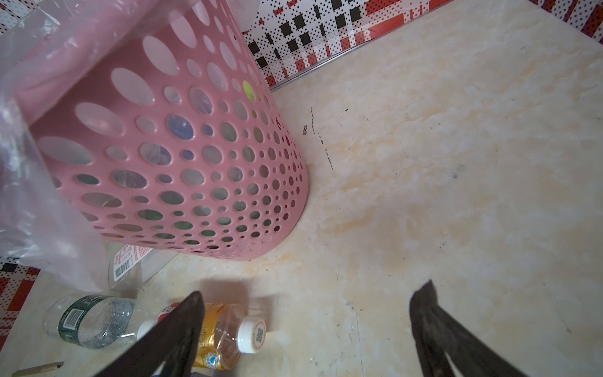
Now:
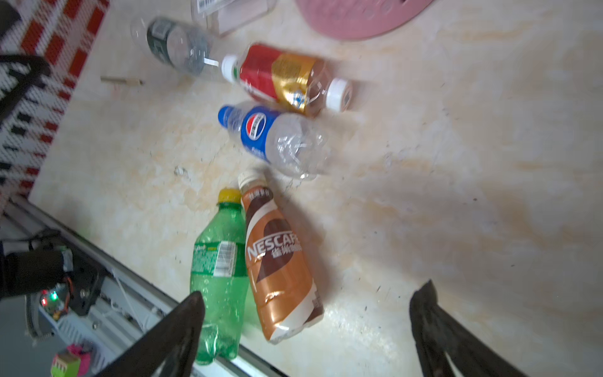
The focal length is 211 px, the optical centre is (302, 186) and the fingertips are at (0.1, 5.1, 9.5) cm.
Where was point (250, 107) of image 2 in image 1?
out of view
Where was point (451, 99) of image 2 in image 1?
[349, 291]
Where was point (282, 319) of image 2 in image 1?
out of view
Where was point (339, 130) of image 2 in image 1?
[267, 361]
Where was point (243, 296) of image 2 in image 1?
out of view
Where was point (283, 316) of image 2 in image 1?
out of view
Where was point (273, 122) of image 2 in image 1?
out of view
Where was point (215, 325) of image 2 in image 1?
out of view
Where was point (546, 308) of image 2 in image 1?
out of view
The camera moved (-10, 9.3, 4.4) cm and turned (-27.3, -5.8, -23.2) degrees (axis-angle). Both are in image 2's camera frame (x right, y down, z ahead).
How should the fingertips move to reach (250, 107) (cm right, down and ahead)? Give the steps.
In image 1: out of view, so can't triangulate
Estimated depth ≈ 23.7 cm
Right of the camera ≈ -5.9 cm
Down from the camera ≈ -8.2 cm
From the fingertips = (right, down, depth) - fingertips = (-5.9, -8.2, 23.7) - (0.1, 5.1, 9.5) = (-6.0, -13.3, 14.2) cm
Would closing now pinch that exact spot? no
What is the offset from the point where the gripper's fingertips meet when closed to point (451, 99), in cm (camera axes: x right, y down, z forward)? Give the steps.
In image 1: (349, 291)
Lens distortion: small
Corrected for the turn = (349, 291) rotated by (27.3, 5.8, 23.2) degrees = (343, 199)
Disparity in x = 343 - 451 = -108 px
Pixels from centre = 343 - 302 = 41 px
Depth = (focal length * move right - pixels from centre * move ahead) / disparity = (211 * (-10) - 41 * 4.4) / (-108) = (-2110 - 180.4) / (-108) = -2290.4 / (-108) = 21.2 cm
Right of the camera ≈ 14.9 cm
Down from the camera ≈ -8.1 cm
From the fingertips = (right, down, depth) - fingertips = (14.9, -8.1, 21.2) - (0.1, 5.1, 9.5) = (14.8, -13.2, 11.7) cm
Would closing now pinch that exact spot? no
